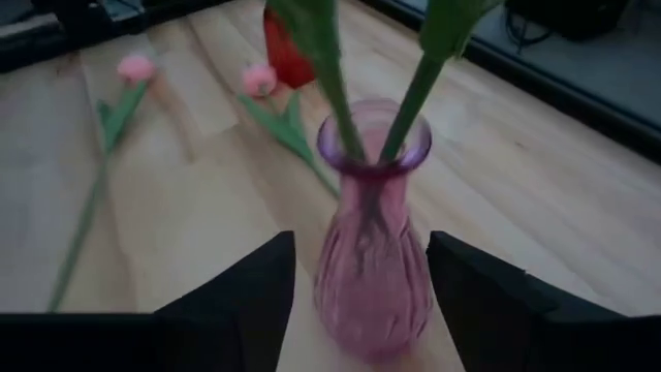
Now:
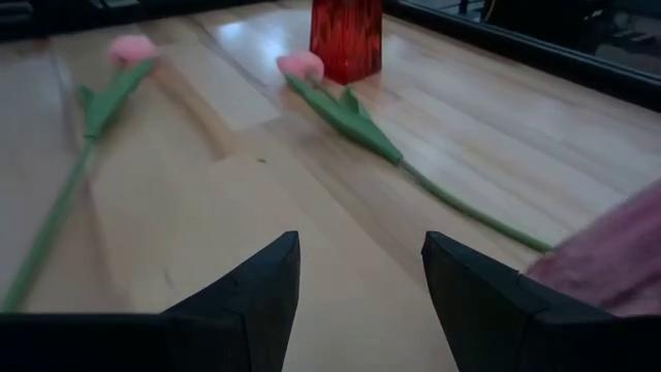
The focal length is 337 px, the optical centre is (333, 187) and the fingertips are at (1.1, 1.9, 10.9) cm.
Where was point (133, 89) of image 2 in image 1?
[136, 105]
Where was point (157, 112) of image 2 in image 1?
[152, 120]
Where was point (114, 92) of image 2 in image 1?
[122, 109]
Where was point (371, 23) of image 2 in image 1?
[313, 42]
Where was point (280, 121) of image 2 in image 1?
[237, 127]
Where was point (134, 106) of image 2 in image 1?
[136, 117]
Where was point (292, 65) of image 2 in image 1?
[248, 81]
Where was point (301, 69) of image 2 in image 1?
[254, 84]
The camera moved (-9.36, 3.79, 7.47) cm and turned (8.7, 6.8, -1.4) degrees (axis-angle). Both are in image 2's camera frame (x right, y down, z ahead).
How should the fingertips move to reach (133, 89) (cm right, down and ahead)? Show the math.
In image 1: (136, 105)
Lens distortion: small
With the camera's turn undone = (136, 105) rotated by (-8.7, -6.8, 1.4) degrees = (86, 148)
Shift in y = 148 - 89 = 59 px
Pixels from centre = 148 - 187 = -39 px
Depth = (focal length * move down - pixels from centre * move ahead) / shift = (337 * 3.79 - (-39) * 7.47) / 59 = (1277.23 - (-291.33)) / 59 = 1568.56 / 59 = 26.6 cm
Right of the camera ≈ -16.0 cm
Down from the camera ≈ -7.8 cm
From the fingertips = (right, down, depth) - fingertips = (-16.0, -7.8, 26.6) - (1.1, 1.9, 10.9) = (-17.1, -9.7, 15.7) cm
Would closing now pinch that exact spot? no
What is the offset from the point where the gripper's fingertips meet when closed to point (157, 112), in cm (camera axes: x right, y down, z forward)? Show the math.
In image 1: (152, 120)
Lens distortion: small
With the camera's turn undone = (152, 120) rotated by (-8.7, -6.8, 1.4) degrees = (102, 164)
Shift in x = 102 - 157 = -55 px
Pixels from centre = 102 - 333 = -231 px
Depth = (focal length * move right - pixels from centre * move ahead) / shift = (337 * (-9.36) - (-231) * 7.47) / (-55) = (-3154.32 - (-1725.57)) / (-55) = -1428.75 / (-55) = 26.0 cm
Right of the camera = (x - centre x) * depth / focal length = (157 - 333) * 26.0 / 337 = -13.6 cm
Down from the camera = (y - centre y) * depth / focal length = (112 - 187) * 26.0 / 337 = -5.8 cm
From the fingertips = (right, down, depth) - fingertips = (-13.6, -5.8, 26.0) - (1.1, 1.9, 10.9) = (-14.7, -7.7, 15.1) cm
Would closing now pinch that exact spot? no
